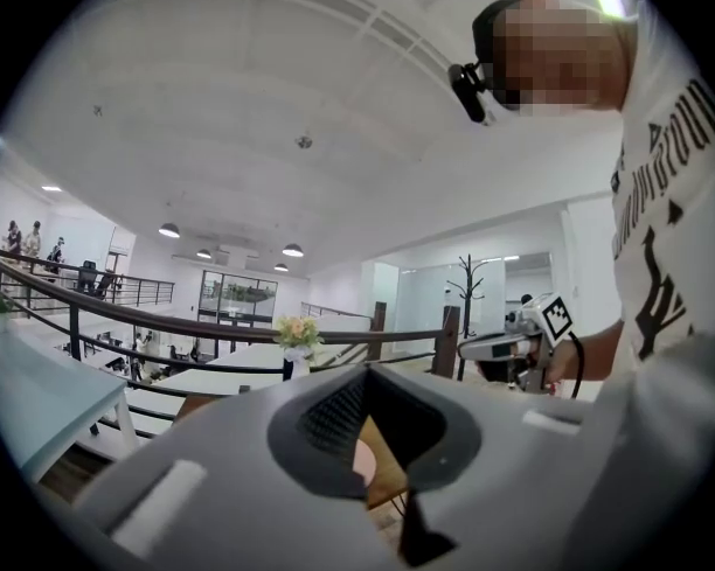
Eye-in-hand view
(1) Estimate the distance from the camera to the point at (372, 276). Answer in a sentence.
Solution: Along the camera's viewing axis, the point at (372, 276) is 4.03 m out.
(2) Checking: how far is the point at (474, 218) from my camera right now? Tell me briefly.
Solution: The point at (474, 218) is at a depth of 1.57 m.
(3) Looking at this photo, what's the depth of the point at (296, 203)? Answer in a sentence.
Solution: The point at (296, 203) has a depth from the camera of 3.85 m.
(4) depth check: the point at (388, 209) beyond the point at (429, 293)? Reply YES or NO.
Solution: NO
(5) Which is more close to camera, the point at (453, 204) or the point at (275, 178)? Answer in a sentence.
Solution: Between the point at (453, 204) and the point at (275, 178), the one more in the foreground is the point at (453, 204).
(6) Determine the distance from the point at (474, 218) to the point at (388, 209). Answer in a sentence.
Solution: A straight line from the point at (474, 218) to the point at (388, 209) would be 1.65 m long.
(7) How far apart are the point at (429, 293) and the point at (296, 203) in real space, point to point? Answer in a sentence.
Solution: distance from the point at (429, 293) to the point at (296, 203) is roughly 3.96 m
